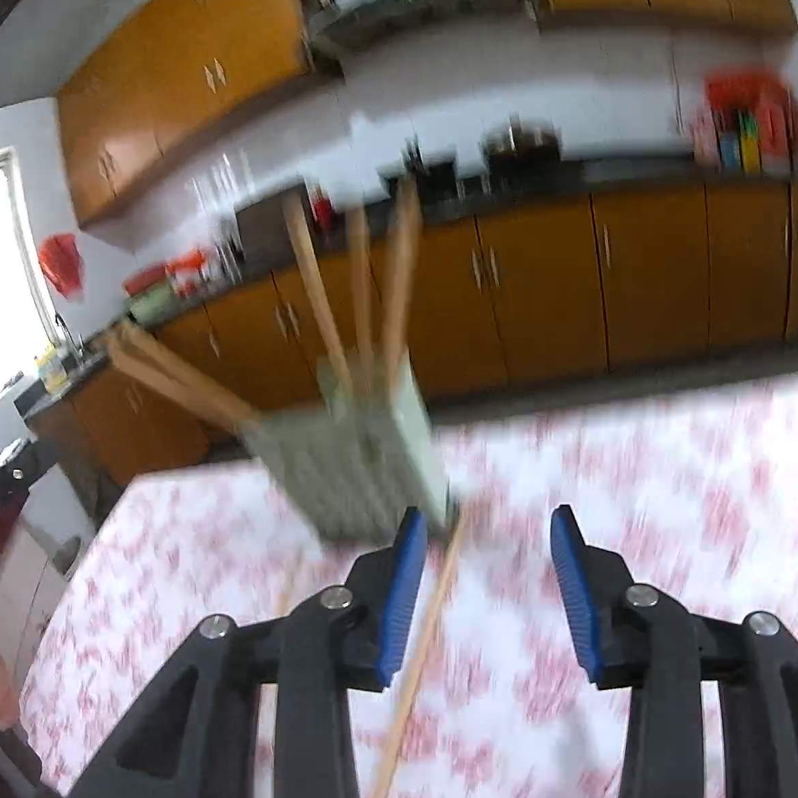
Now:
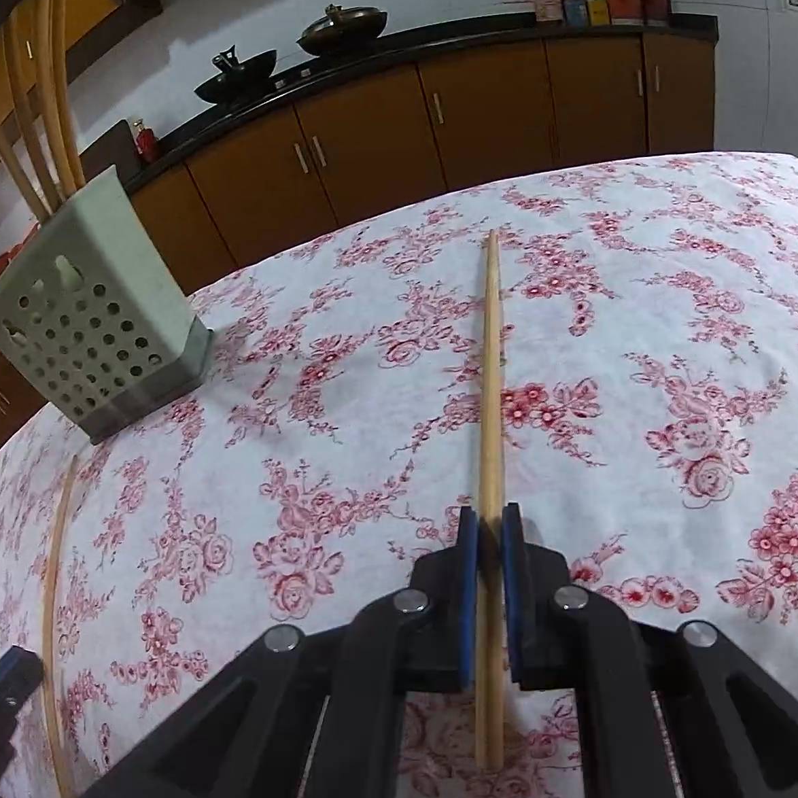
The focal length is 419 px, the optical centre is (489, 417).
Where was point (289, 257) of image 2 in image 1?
[516, 446]
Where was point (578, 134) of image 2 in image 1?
[729, 287]
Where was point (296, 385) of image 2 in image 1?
[542, 570]
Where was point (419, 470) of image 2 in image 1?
hidden
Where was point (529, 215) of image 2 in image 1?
[707, 460]
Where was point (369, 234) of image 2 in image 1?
[587, 446]
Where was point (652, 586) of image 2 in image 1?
hidden
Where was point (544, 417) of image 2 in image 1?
hidden
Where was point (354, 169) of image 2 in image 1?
[525, 291]
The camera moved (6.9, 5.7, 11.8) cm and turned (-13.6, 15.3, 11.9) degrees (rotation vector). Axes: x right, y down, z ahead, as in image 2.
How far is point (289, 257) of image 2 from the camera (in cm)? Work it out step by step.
In image 1: (516, 446)
Lens distortion: too large to triangulate
Estimated depth ≈ 28.6 cm
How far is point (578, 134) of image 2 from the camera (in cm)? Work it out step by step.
In image 1: (729, 287)
Lens distortion: too large to triangulate
Estimated depth ≈ 118.0 cm
